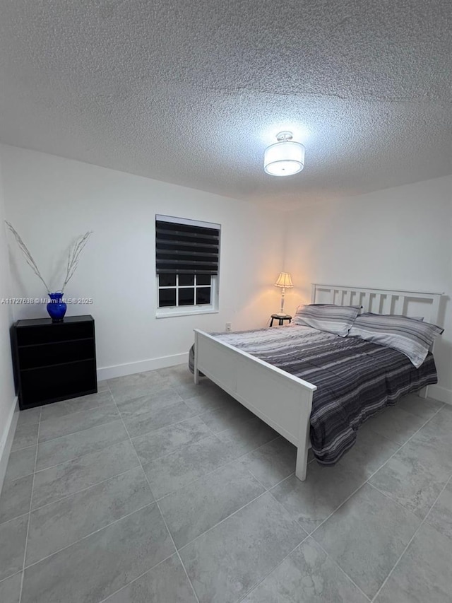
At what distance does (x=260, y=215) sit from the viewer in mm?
4012

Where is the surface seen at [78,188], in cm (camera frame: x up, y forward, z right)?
(120, 258, -157)

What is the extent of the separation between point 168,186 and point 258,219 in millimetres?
1545

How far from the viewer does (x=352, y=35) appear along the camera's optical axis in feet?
3.64

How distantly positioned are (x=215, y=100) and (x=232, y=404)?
2.53 m

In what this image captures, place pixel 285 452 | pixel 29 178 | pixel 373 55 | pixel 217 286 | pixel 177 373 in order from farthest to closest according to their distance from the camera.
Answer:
pixel 217 286 > pixel 177 373 > pixel 29 178 > pixel 285 452 > pixel 373 55

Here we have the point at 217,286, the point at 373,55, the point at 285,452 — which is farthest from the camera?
the point at 217,286

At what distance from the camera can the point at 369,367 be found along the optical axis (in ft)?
6.61

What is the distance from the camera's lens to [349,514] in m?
1.38

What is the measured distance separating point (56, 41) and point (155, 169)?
153 cm

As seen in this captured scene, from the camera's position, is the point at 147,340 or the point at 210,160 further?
the point at 147,340

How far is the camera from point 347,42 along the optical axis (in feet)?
3.75

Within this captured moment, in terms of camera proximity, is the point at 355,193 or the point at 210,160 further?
the point at 355,193

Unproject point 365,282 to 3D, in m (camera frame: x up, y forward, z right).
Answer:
(0.26, 3.31, 1.90)

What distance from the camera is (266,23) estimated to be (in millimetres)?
1073

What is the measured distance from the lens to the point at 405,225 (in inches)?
114

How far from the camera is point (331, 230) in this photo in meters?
3.67

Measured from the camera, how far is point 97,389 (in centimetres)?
267

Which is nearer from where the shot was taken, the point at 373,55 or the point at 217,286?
the point at 373,55

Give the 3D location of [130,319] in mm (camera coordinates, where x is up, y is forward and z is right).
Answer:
(-223, 3061, -1207)

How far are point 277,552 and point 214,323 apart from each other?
2.79 m

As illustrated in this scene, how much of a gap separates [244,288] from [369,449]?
8.71ft

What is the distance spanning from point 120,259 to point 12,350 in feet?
4.49
